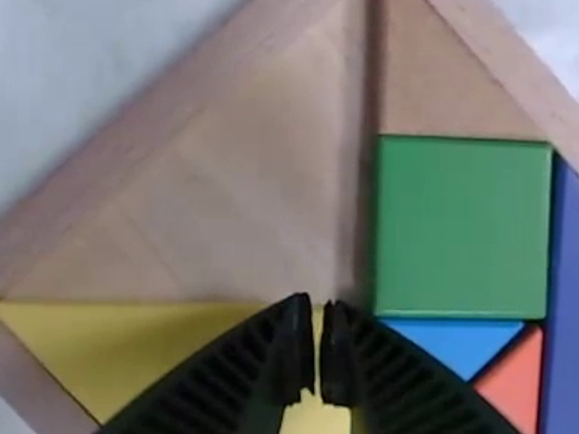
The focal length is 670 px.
<question>distance camera the square wooden tray
(A) 5 in
(B) 9 in</question>
<answer>A</answer>
<question>Is the green square small enough across to fit a 2 in opening?
(A) No
(B) Yes</question>
<answer>B</answer>
<question>Estimate the real-world distance between the yellow triangle at pixel (x=106, y=347) and the green square at pixel (x=461, y=226).
(A) 3 in
(B) 2 in</question>
<answer>A</answer>
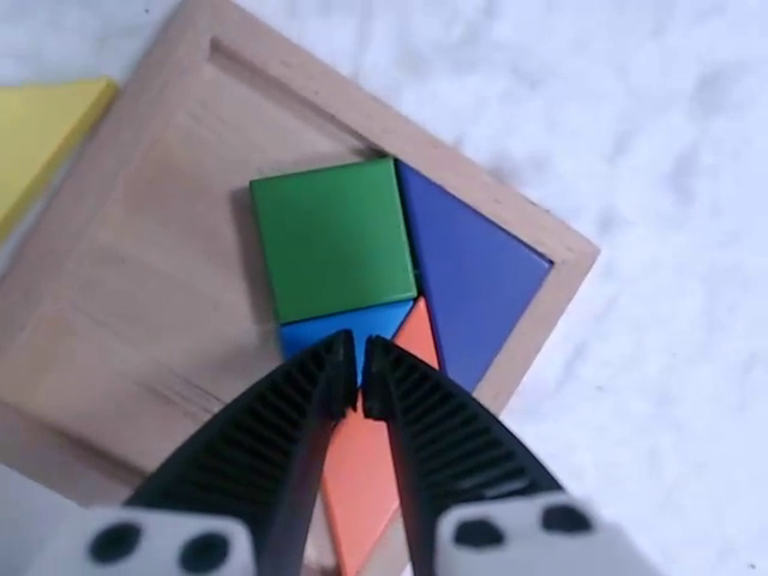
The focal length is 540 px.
<question>distance camera the green square
(A) 5 in
(B) 2 in
(C) 3 in</question>
<answer>A</answer>
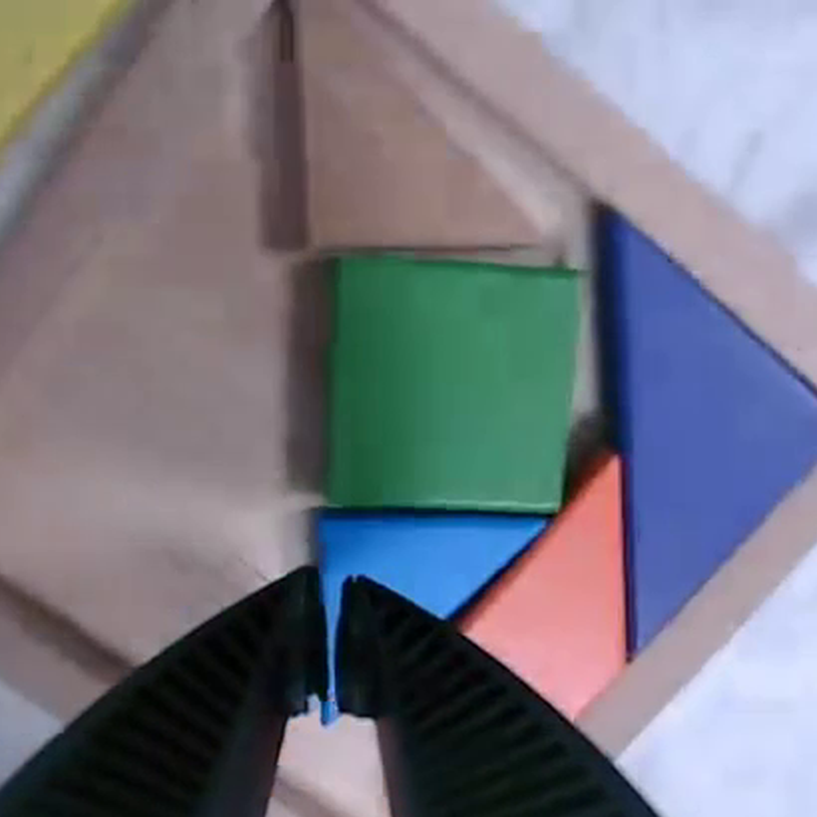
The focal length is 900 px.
<question>distance camera the green square
(A) 2 in
(B) 5 in</question>
<answer>B</answer>
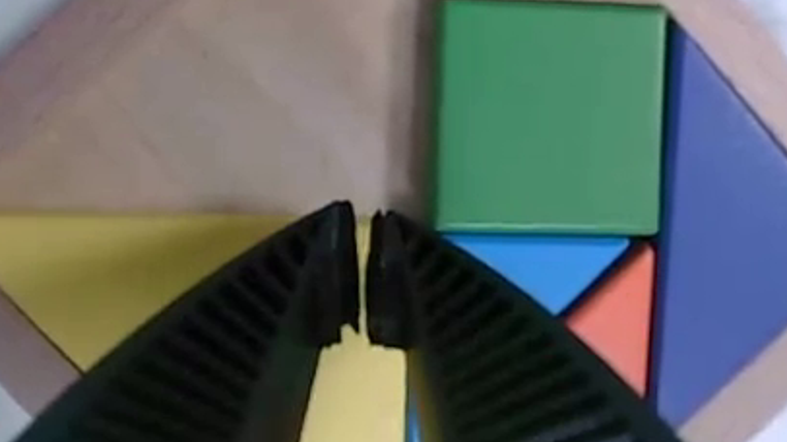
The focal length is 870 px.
<question>distance camera the small light blue triangle at pixel (x=543, y=266)
(A) 5 in
(B) 8 in</question>
<answer>A</answer>
